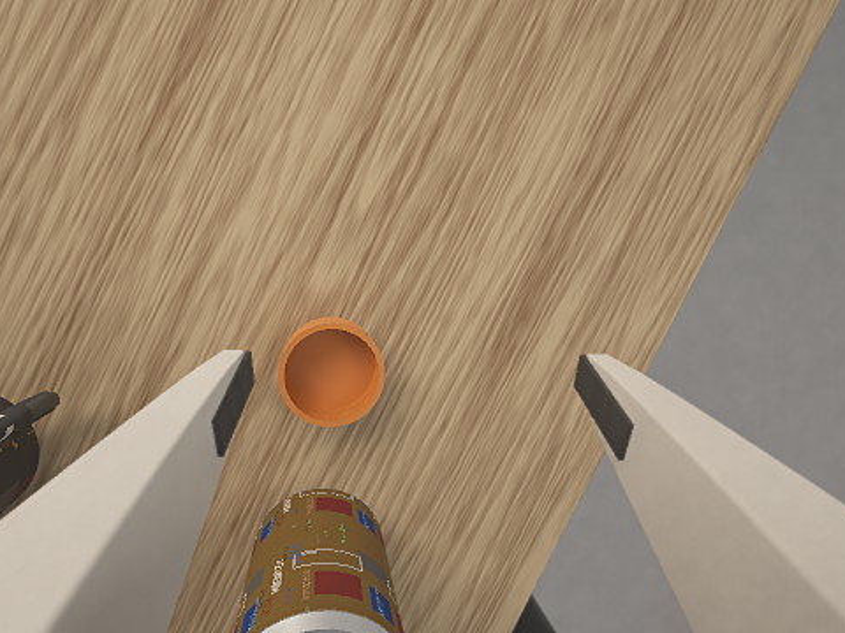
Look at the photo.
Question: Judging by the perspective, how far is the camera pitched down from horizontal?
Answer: 77 deg

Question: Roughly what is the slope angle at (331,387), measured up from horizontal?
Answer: 0 deg

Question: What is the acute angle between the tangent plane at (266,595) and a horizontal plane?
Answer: 90 deg

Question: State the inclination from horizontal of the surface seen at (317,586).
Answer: 90 deg

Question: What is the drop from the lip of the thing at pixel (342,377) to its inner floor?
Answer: 22 millimetres

